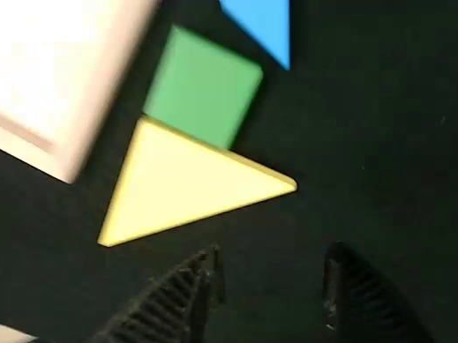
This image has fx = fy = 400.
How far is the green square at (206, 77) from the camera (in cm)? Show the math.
Real span ≈ 3.5 cm
Endpoints: (181, 130), (221, 46)
Span in the image = √((221 − 181)² + (130 − 46)²) = 93 px
Distance = focal length × real span / span in the image = 400 × 3.5 / 93 = 15.1 cm
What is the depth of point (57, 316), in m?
0.219
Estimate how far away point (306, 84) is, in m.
0.155
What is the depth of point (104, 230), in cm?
19.2
